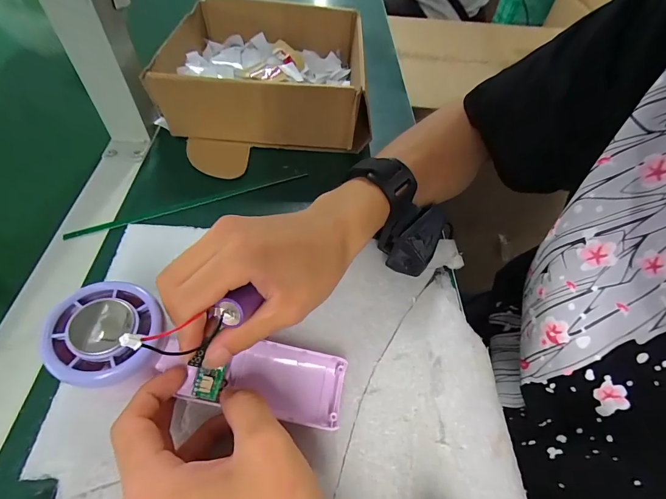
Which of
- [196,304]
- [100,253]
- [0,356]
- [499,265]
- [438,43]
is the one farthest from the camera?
[499,265]

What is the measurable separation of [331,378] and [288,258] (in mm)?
92

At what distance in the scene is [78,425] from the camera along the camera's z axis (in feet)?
0.65

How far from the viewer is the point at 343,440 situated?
20.8 cm

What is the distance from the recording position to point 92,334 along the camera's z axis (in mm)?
175

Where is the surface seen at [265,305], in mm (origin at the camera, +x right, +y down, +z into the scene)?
(-39, 32, 195)

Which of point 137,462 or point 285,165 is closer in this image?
point 137,462

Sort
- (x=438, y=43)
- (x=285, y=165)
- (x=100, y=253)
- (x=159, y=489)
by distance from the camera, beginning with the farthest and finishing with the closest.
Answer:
(x=438, y=43) → (x=285, y=165) → (x=100, y=253) → (x=159, y=489)

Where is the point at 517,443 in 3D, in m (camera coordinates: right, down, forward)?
(0.129, 0.136, 0.237)

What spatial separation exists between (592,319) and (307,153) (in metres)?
0.29

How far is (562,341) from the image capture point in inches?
8.66

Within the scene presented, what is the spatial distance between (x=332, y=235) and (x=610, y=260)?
6.65 inches

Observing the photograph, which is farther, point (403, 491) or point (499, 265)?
point (499, 265)

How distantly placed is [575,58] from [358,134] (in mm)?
190

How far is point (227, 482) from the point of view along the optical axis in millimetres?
136

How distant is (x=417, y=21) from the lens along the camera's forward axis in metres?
0.76

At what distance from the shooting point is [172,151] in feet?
1.21

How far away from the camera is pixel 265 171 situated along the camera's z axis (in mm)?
352

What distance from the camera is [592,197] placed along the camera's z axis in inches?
8.09

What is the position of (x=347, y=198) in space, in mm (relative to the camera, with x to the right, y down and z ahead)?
(10, -37, 246)

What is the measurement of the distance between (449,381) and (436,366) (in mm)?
13

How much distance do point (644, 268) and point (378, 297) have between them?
0.533 ft

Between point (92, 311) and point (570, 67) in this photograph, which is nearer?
point (92, 311)
